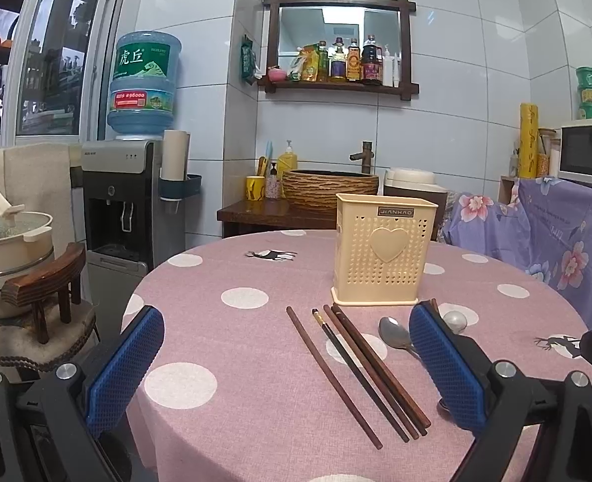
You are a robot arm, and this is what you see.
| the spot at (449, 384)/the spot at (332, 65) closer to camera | spot at (449, 384) |
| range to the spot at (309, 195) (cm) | 107.8 |
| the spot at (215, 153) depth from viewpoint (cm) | 110.0 |
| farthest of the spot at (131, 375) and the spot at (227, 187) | spot at (227, 187) |
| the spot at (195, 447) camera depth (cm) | 18.7 |
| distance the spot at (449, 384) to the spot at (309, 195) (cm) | 102.0 |
